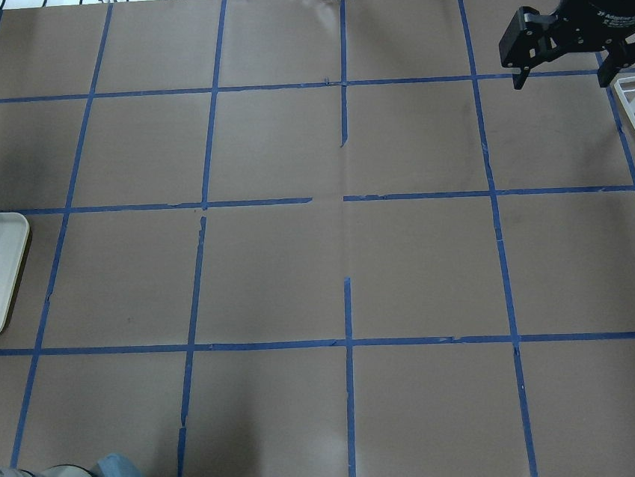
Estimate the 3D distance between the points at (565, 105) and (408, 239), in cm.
38.9
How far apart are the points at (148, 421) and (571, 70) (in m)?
0.93
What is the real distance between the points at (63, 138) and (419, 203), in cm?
65.9
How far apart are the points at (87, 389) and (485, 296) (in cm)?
61.3
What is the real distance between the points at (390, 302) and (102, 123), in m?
0.63
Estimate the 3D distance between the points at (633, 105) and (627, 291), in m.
0.33
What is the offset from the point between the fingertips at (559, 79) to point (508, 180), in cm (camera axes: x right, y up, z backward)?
4.6, -9.4, -30.6
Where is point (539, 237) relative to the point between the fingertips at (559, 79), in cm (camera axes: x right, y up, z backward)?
8.2, -18.7, -26.4
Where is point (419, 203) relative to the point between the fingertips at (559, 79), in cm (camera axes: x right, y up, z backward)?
-10.5, -13.3, -29.8
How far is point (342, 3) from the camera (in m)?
1.05
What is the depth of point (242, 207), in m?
0.89
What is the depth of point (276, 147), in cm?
93.7
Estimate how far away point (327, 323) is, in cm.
79.8
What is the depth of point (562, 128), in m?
0.91
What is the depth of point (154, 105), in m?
0.99
